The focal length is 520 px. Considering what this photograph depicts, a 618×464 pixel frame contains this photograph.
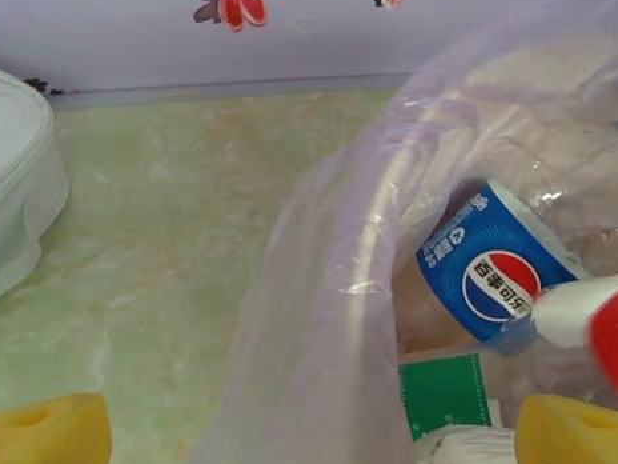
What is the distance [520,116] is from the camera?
0.175 m

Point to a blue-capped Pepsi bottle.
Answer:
(546,227)

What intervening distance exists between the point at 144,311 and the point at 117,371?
0.159ft

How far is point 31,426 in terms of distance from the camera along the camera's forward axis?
0.243 ft

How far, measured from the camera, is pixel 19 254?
363 mm

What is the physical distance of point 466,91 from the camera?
0.147 meters

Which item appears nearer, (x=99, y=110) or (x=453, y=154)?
(x=453, y=154)

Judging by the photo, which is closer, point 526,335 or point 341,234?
point 341,234

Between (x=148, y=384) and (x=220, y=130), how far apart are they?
0.252 metres

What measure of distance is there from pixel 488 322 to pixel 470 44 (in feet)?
0.326

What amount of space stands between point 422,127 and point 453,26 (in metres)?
0.526

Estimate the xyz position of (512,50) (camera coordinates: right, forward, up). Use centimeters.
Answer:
(6.0, 15.4, 5.4)

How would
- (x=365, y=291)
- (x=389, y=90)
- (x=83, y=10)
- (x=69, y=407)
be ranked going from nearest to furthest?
(x=69, y=407) < (x=365, y=291) < (x=83, y=10) < (x=389, y=90)

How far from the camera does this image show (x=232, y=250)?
44.3 centimetres

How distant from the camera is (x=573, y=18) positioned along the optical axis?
0.166 meters

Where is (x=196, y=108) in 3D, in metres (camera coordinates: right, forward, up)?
(-0.113, 0.521, 0.123)

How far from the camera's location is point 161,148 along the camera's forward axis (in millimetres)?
486

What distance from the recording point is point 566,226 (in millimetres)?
199
